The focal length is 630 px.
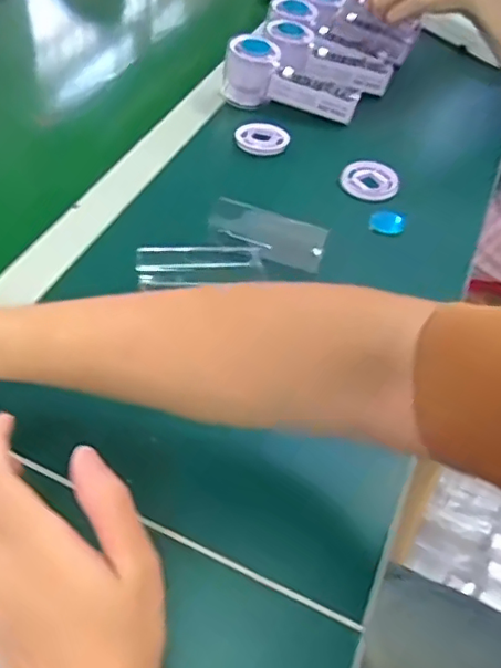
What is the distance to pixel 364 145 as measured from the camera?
0.769 m

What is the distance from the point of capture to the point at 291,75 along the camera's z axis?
674 millimetres

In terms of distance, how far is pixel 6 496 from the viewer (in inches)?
10.20

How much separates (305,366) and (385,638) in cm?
30.1

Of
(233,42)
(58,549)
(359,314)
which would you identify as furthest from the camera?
(233,42)

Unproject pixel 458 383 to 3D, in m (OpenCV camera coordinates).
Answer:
(0.090, 0.021, 0.285)

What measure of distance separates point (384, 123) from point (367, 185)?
0.180 m

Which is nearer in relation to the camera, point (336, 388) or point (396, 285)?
point (336, 388)

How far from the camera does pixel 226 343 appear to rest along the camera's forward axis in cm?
32.3

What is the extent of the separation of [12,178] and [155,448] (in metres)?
2.310

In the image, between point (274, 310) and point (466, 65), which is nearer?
point (274, 310)

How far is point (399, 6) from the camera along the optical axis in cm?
62.9

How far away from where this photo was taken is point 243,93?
684 millimetres

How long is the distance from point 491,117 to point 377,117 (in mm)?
142

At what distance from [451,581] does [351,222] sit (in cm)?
50.6

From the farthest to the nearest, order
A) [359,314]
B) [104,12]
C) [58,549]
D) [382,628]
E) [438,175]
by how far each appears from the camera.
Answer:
1. [104,12]
2. [438,175]
3. [382,628]
4. [359,314]
5. [58,549]

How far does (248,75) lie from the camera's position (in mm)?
666

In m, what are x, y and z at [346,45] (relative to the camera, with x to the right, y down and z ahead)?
(0.110, -0.331, 0.731)

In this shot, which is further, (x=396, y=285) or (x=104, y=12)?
(x=104, y=12)

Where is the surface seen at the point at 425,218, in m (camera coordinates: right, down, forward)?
(0.214, -0.143, 0.798)

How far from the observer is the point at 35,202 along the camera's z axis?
2.528m

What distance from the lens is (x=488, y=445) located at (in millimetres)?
277

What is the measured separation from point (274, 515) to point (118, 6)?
1.961 metres
